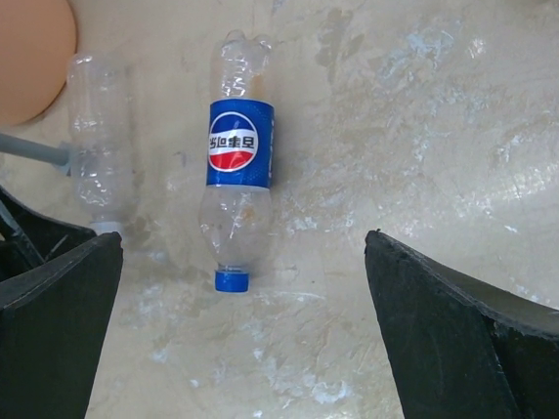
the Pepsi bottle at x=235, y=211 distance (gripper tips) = 0.220 metres
